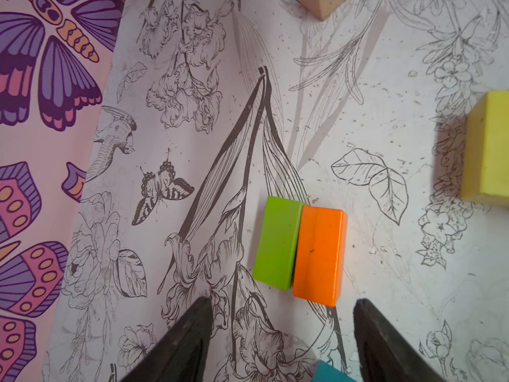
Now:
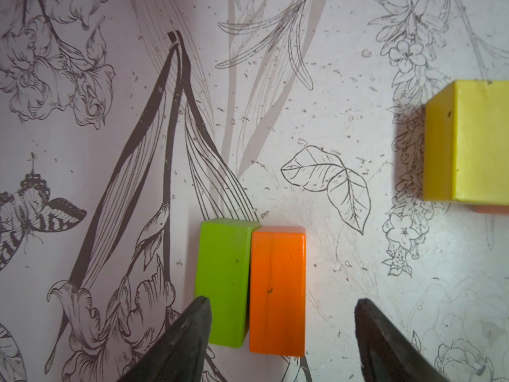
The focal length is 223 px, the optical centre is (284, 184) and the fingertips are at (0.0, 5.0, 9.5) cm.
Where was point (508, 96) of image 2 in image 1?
out of view
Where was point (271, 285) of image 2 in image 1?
[313, 247]
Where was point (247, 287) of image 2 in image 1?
[295, 246]
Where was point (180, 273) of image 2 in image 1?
[248, 238]
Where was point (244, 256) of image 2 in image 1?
[295, 224]
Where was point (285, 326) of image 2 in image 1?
[321, 281]
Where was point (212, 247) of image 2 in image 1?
[272, 215]
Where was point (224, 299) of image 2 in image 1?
[277, 253]
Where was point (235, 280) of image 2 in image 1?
[287, 239]
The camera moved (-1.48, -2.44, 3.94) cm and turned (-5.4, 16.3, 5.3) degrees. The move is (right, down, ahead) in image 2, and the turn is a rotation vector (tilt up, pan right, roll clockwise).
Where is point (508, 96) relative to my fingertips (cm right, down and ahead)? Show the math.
Match in image 1: out of view, so can't triangulate
Depth ≈ 11.3 cm
Right of the camera ≈ 11.4 cm
Down from the camera ≈ -4.2 cm
From the fingertips = (right, down, depth) − fingertips = (11.4, -4.2, 11.3) − (0.0, 5.0, 9.5) = (11.4, -9.2, 1.8) cm
Is that point where the fingertips would close? no
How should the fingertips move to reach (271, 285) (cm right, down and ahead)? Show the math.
Match in image 1: (313, 247)
Lens distortion: small
With the camera's turn undone = (313, 247) rotated by (5.4, -16.3, -5.3) degrees = (254, 225)
Disparity in y = 225 − 285 = -60 px
Pixels from centre = 225 − 184 = 41 px
Depth = (focal length × move down − pixels from centre × move ahead) ÷ disparity = (223 × (-2.44) − 41 × 3.94) ÷ (-60) = (-544.12 − 161.54) ÷ (-60) = -705.66 ÷ (-60) = 11.8 cm
Right of the camera ≈ -0.7 cm
Down from the camera ≈ 5.0 cm
From the fingertips = (right, down, depth) − fingertips = (-0.7, 5.0, 11.8) − (0.0, 5.0, 9.5) = (-0.7, 0.0, 2.3) cm
Is that point where the fingertips would close? no
